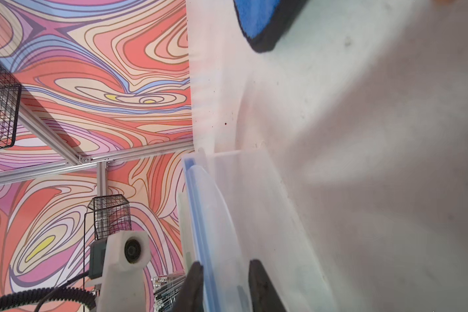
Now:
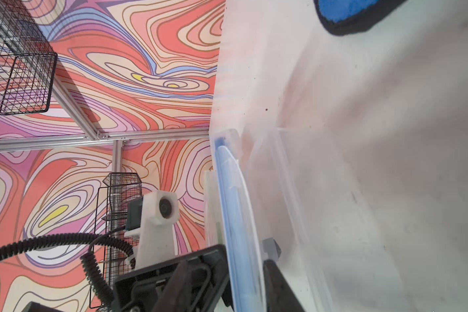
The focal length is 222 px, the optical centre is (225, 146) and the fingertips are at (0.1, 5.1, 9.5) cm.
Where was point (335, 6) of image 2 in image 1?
[250, 22]
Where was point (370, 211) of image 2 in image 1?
[307, 238]
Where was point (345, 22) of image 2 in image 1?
[257, 39]
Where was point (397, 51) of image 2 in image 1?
[304, 69]
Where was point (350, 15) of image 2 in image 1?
[258, 31]
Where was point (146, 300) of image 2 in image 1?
out of view
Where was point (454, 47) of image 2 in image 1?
[343, 67]
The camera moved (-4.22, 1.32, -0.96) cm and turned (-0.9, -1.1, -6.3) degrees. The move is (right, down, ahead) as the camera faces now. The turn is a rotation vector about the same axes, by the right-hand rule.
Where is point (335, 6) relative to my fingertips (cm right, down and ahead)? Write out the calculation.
In image 1: (250, 22)
Lens distortion: small
With the camera's turn undone = (250, 22) rotated by (0.9, 1.1, 6.3) degrees = (268, 21)
Parallax in x = 268 - 335 = -67 px
Pixels from centre = 268 - 225 = 43 px
Depth = (focal length × move right - pixels from centre × move ahead) / parallax = (222 × (-4.22) - 43 × (-0.96)) / (-67) = (-936.84 - (-41.28)) / (-67) = -895.56 / (-67) = 13.4 cm
Right of the camera ≈ 6.7 cm
Down from the camera ≈ -7.9 cm
Offset = (right, down, depth) - fingertips = (6.7, -7.9, 13.4) - (0.1, 5.1, 9.5) = (6.6, -13.0, 3.9) cm
Between the fingers? no
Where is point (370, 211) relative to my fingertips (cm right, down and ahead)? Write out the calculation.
In image 1: (307, 238)
Lens distortion: small
With the camera's turn undone = (307, 238) rotated by (0.9, 1.1, 6.3) degrees = (301, 243)
Parallax in x = 301 - 370 = -69 px
Pixels from centre = 301 - 225 = 76 px
Depth = (focal length × move right - pixels from centre × move ahead) / parallax = (222 × (-4.22) - 76 × (-0.96)) / (-69) = (-936.84 - (-72.96)) / (-69) = -863.88 / (-69) = 12.5 cm
Right of the camera ≈ 8.2 cm
Down from the camera ≈ 3.4 cm
Offset = (right, down, depth) - fingertips = (8.2, 3.4, 12.5) - (0.1, 5.1, 9.5) = (8.1, -1.7, 3.0) cm
Between the fingers? no
